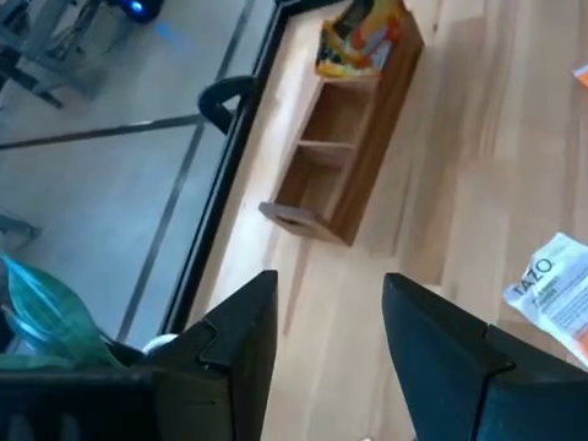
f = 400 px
distance from camera to the spot at pixel (211, 63)	2484mm
sensor-to-spot at pixel (397, 293) distance	93mm
estimated depth of the spot at pixel (210, 75)	2429mm
depth reading for the spot at pixel (103, 412)	35mm
the spot at pixel (434, 65) observed depth	416mm
the spot at pixel (275, 342) distance from viewpoint	97mm
the spot at pixel (49, 27) depth from viewpoint	3019mm
the spot at pixel (211, 63) to the spot at pixel (397, 293) dist	2647mm
